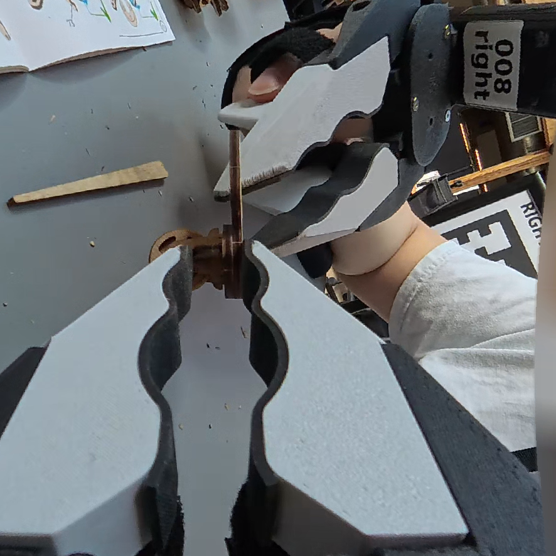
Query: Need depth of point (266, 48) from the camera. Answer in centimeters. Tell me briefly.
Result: Looks like 22.7 cm.
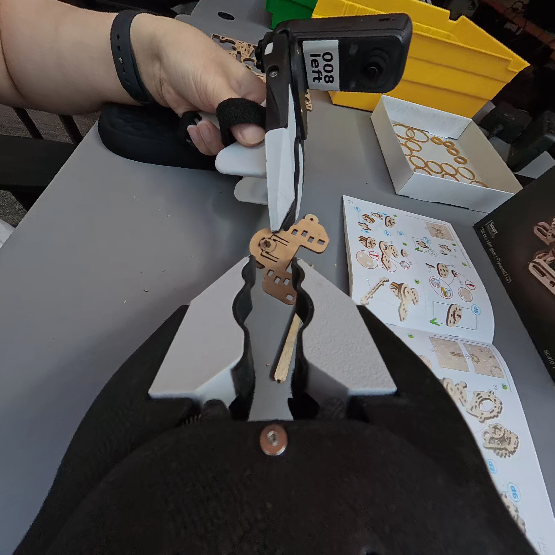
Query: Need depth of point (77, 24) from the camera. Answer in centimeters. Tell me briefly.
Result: Looks like 20.1 cm.
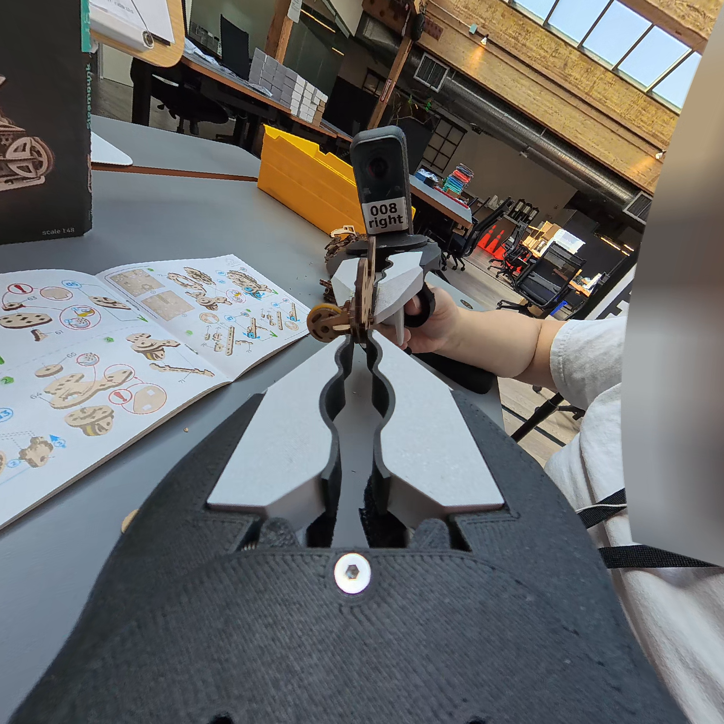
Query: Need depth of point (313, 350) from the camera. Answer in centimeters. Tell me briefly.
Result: Looks like 30.6 cm.
